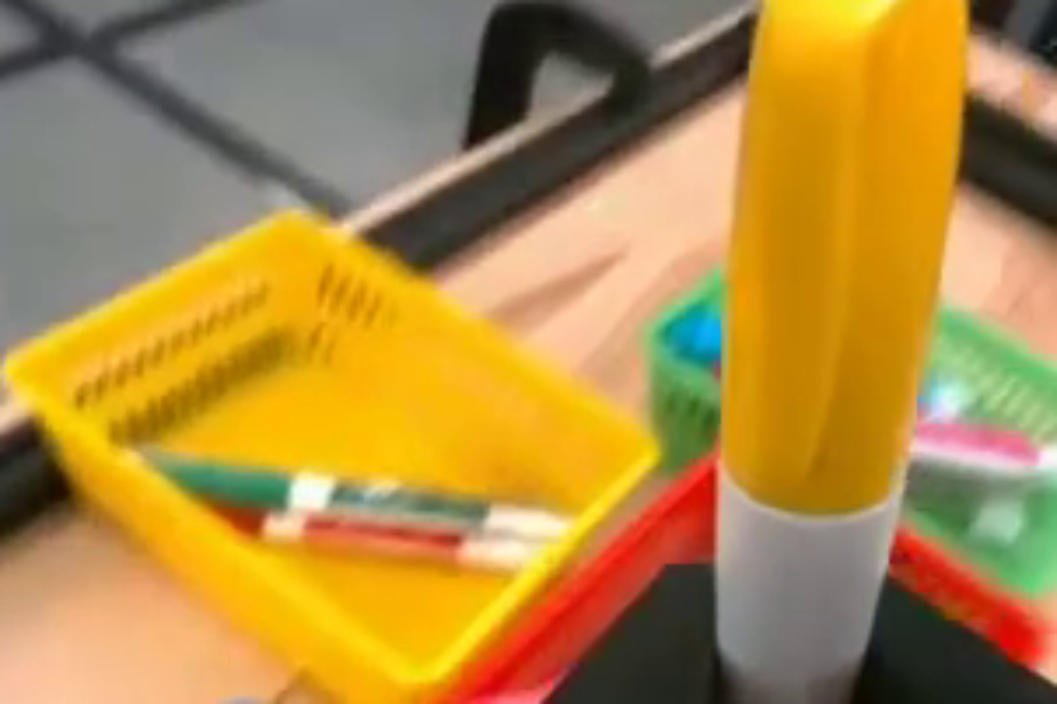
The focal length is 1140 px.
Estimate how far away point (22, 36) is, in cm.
194.0
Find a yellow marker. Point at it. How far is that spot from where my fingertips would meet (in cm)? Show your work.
Where the fingertips would meet: at (777, 619), depth ~ 11.0 cm
Yellow marker: at (848, 169), depth ~ 6.0 cm
Ahead = object depth - fingertip depth = 6.0 - 11.0 = -5.0 cm
Right of the fingertips ~ -0.1 cm
Down from the fingertips ~ -3.2 cm
Total distance = sqrt(ahead**2 + right**2 + down**2) = sqrt((-5.0)**2 + (-0.1)**2 + (-3.2)**2) = 5.9 cm
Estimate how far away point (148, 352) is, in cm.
34.3
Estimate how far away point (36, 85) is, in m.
1.852
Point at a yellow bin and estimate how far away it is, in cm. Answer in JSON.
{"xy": [288, 359], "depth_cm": 39.6}
